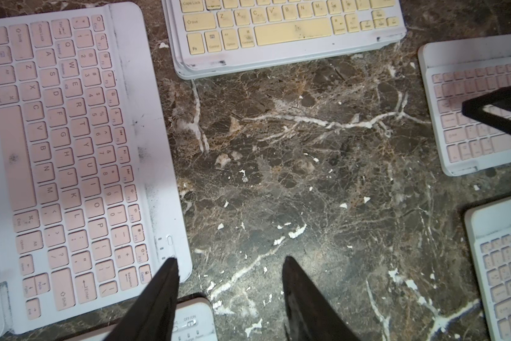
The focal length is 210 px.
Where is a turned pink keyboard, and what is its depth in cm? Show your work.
Location: (68, 153)
Edges: (48, 20), (90, 301)
Size in pixels = sqrt((90 - 48)**2 + (301 - 20)**2) = 284 px
Real size ~ 23.1 cm
Distance = focal length * real size / size in pixels = 210 * 23.1 / 284 = 17.1 cm
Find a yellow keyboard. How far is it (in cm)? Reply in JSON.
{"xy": [230, 10], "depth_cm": 20.5}
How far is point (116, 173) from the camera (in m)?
0.18
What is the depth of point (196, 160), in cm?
20.1
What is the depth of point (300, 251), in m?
0.21
